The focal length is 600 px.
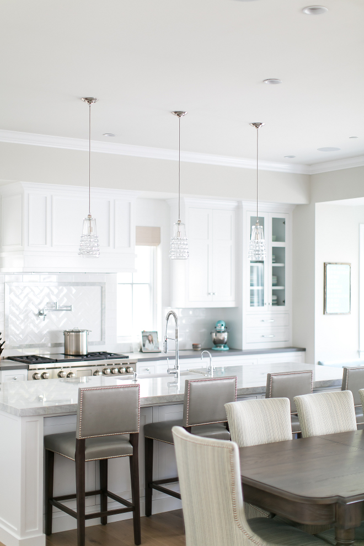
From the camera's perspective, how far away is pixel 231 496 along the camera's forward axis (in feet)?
7.26

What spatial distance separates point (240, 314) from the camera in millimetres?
6727

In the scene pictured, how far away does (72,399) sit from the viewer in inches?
140

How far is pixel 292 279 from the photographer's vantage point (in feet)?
23.2

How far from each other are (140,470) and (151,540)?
49 centimetres

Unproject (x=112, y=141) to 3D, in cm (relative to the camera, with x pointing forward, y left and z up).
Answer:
(553, 64, 121)

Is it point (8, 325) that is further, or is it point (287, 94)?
point (8, 325)

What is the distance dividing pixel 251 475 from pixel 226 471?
0.30 metres

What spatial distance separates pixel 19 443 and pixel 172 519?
1.20 metres

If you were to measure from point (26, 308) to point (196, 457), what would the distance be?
3.87m

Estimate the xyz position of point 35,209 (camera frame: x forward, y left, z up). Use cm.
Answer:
(535, 131, 56)

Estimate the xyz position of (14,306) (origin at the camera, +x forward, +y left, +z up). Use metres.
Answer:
(5.73, 1.61, -0.32)

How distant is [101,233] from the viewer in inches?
225

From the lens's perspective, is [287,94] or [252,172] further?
[252,172]

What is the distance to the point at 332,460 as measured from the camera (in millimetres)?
2699

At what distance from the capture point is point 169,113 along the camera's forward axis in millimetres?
4547

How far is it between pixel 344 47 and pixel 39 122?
2582 millimetres

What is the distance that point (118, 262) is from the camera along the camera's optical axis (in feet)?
19.1

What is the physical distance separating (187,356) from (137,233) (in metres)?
1.44

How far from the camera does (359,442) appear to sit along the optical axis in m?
3.09

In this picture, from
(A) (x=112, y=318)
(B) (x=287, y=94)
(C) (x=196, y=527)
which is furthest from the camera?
(A) (x=112, y=318)

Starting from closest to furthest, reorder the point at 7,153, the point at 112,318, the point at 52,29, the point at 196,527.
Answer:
the point at 196,527 → the point at 52,29 → the point at 7,153 → the point at 112,318

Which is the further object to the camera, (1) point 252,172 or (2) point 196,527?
(1) point 252,172
